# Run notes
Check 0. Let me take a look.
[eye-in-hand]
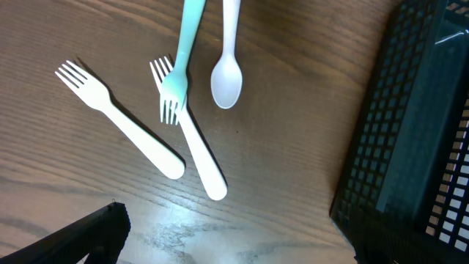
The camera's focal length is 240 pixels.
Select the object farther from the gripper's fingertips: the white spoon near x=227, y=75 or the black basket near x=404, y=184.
the black basket
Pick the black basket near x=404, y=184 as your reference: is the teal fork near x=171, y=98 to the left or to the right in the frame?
left
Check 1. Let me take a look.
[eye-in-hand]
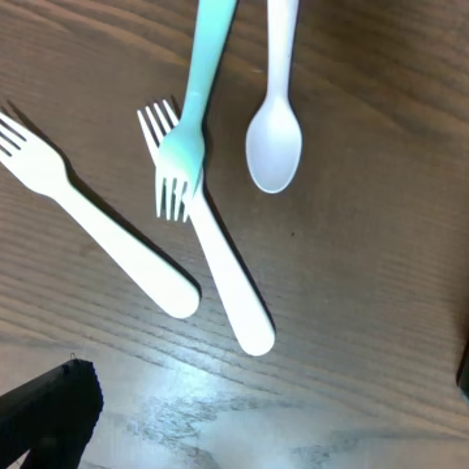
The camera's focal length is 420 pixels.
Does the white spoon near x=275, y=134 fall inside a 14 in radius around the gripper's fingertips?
yep
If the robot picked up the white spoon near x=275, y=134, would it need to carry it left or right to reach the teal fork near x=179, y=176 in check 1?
left
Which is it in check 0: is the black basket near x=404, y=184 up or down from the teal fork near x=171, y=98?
down
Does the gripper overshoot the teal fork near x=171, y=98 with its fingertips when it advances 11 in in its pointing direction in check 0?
yep
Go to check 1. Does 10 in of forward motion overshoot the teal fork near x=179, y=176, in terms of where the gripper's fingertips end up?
yep
